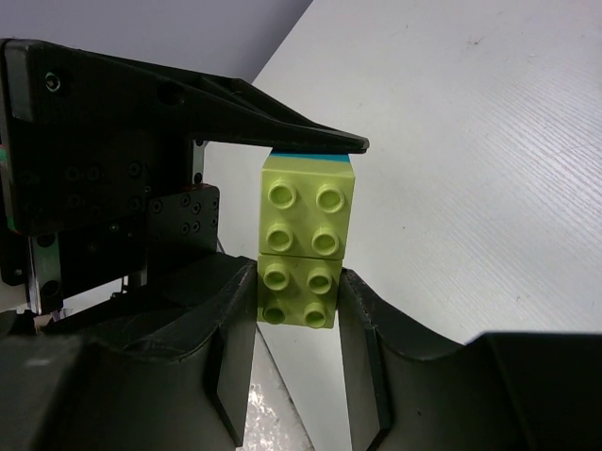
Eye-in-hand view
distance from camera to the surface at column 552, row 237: 30.6 cm
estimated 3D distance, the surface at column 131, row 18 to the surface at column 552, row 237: 58.5 cm
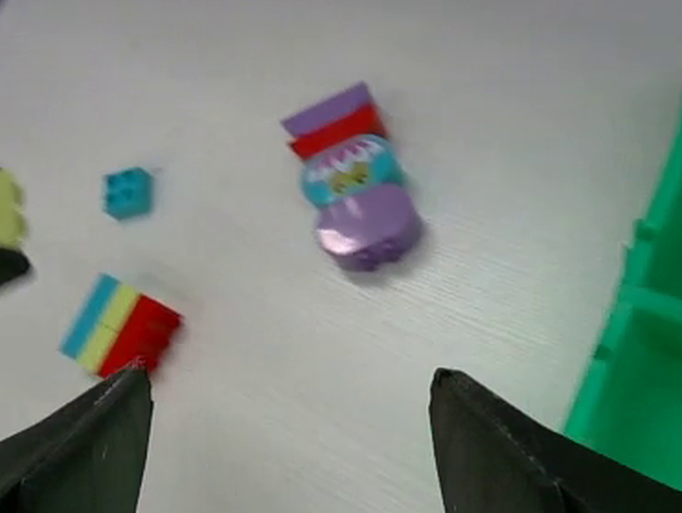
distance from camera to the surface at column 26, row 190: 60.0 cm
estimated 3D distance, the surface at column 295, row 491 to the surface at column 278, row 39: 33.9 cm
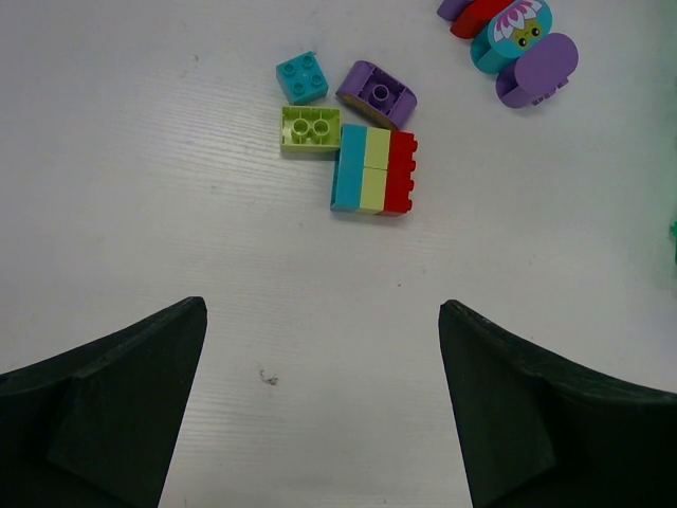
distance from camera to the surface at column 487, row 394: 9.9 cm
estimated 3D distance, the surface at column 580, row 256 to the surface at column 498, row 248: 8.1 cm
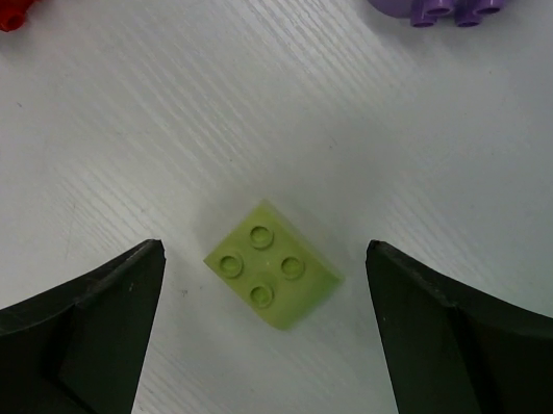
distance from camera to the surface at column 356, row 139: 16.3 cm
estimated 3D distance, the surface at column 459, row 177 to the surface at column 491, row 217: 2.1 cm
